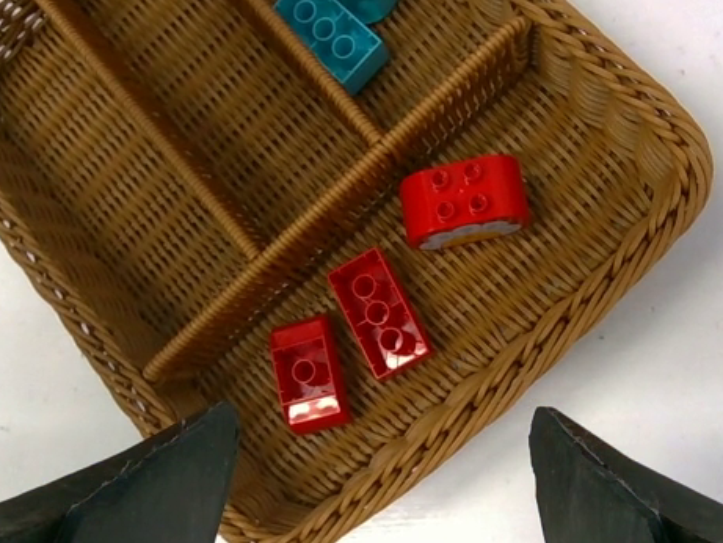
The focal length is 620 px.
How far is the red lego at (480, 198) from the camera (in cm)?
30.2
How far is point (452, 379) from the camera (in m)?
0.336
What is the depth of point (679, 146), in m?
0.269
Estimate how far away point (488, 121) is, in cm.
34.0
